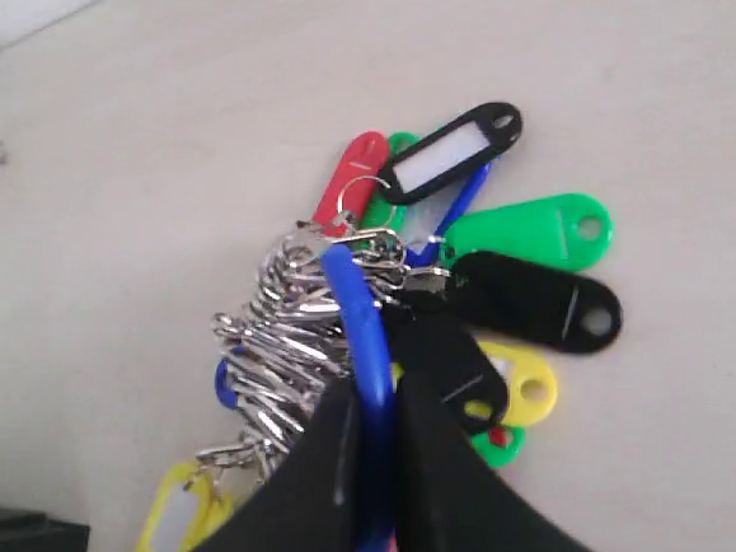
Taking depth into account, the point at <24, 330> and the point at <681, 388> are 10.8 inches apart.
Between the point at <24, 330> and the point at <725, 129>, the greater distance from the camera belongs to the point at <24, 330>.
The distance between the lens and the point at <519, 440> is 6.4 inches.
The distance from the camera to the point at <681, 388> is 6.0 inches.
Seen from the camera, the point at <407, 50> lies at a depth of 8.4 inches.
